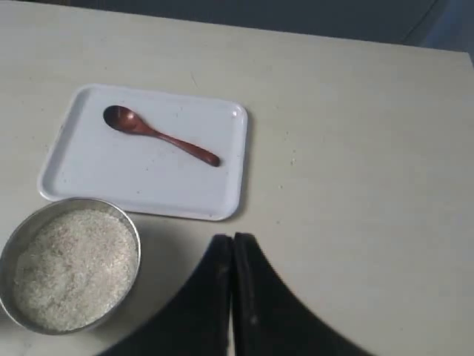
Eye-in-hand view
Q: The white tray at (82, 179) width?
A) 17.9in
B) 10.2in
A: B
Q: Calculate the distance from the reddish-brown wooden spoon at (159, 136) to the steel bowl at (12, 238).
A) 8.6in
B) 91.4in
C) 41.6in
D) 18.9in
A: A
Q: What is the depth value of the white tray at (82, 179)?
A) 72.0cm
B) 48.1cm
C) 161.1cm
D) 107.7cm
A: B
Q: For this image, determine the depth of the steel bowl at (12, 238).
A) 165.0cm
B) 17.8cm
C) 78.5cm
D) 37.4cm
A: D
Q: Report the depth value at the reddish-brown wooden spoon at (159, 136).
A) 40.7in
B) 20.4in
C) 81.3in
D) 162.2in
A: B
